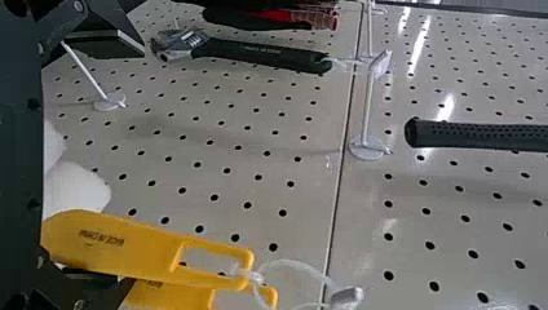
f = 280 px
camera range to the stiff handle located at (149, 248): 4 in
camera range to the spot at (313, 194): 9 in
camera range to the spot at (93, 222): 5 in
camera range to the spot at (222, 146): 11 in
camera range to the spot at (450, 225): 8 in
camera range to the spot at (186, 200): 9 in
